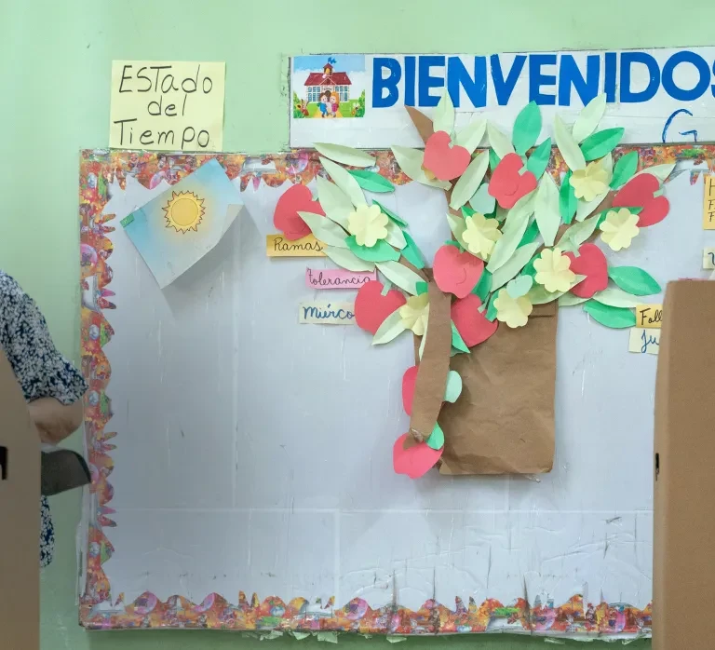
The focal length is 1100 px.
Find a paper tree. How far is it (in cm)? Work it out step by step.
Location: (487, 273)
Edges: (423, 474), (537, 108)
Size in the image = √((537 − 423)² + (474 − 108)²) = 383 px
Real size ≈ 93.8 cm
Depth = focal length × real size ÷ size in the image = 1100 × 93.8 ÷ 383 = 269.4 cm
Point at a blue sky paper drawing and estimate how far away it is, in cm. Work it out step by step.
Location: (184, 222)
Edges: (144, 261), (227, 179)
Size in the image = √((227 − 144)² + (261 − 179)²) = 117 px
Real size ≈ 29.1 cm
Depth = focal length × real size ÷ size in the image = 1100 × 29.1 ÷ 117 = 273.6 cm
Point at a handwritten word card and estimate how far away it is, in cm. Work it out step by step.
Location: (167, 105)
Edges: (112, 105), (222, 106)
Size in the image = √((222 − 112)² + (106 − 105)²) = 110 px
Real size ≈ 27.8 cm
Depth = focal length × real size ÷ size in the image = 1100 × 27.8 ÷ 110 = 278.0 cm
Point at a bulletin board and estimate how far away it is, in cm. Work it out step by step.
Location: (322, 429)
Edges: (85, 373), (648, 504)
Size in the image = √((648 − 85)² + (504 − 373)²) = 578 px
Real size ≈ 144.9 cm
Depth = focal length × real size ÷ size in the image = 1100 × 144.9 ÷ 578 = 275.8 cm
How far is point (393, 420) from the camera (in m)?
2.743
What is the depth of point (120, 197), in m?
2.765
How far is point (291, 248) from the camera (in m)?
2.743
